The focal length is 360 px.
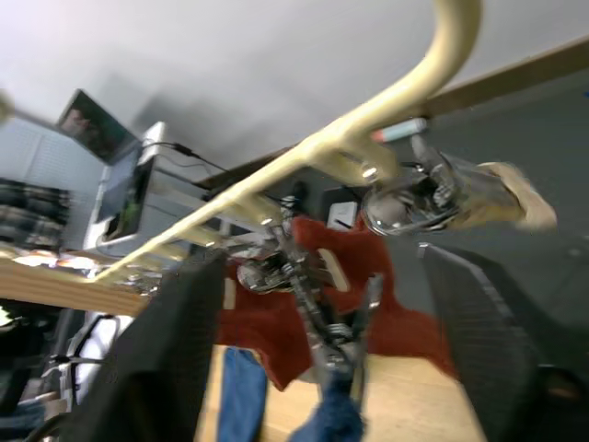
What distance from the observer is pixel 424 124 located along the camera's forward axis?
1164 mm

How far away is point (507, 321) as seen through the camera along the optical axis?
0.07m

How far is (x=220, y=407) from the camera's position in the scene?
46.1cm

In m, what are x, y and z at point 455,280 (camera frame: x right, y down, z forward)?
(0.039, 0.015, 0.087)

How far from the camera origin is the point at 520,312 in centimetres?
6.9

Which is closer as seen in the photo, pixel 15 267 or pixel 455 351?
pixel 455 351

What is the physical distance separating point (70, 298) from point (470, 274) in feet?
1.71

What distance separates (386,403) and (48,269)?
16.95 inches

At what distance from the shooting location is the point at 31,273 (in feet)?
1.43

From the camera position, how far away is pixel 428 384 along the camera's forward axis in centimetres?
29.3

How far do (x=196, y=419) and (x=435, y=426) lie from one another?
26.8 centimetres

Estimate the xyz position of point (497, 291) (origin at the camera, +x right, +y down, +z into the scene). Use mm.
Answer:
(41, 15, 73)

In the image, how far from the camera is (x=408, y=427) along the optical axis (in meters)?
0.29

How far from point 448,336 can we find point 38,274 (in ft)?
1.65

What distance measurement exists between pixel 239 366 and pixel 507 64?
99.7 centimetres

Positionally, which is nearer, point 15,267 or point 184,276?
point 184,276

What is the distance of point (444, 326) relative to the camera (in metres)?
0.09

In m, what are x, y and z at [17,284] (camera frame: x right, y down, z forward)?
(-0.336, 0.081, 0.428)

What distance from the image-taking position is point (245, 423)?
40.8 cm

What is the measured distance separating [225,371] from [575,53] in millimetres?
1049
